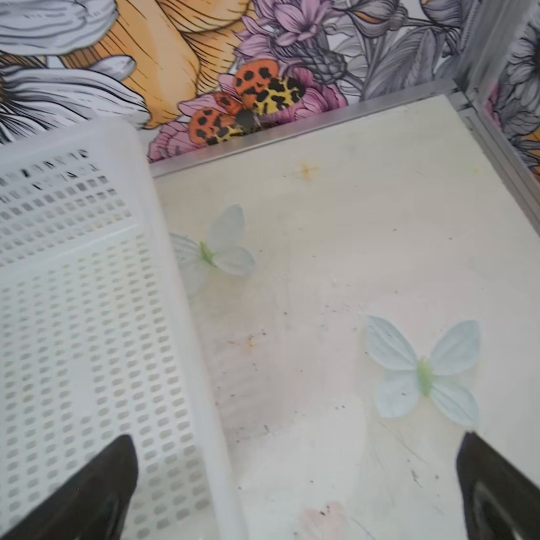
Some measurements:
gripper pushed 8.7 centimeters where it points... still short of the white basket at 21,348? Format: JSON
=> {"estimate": true}
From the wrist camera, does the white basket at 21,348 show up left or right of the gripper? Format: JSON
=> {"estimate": "left"}
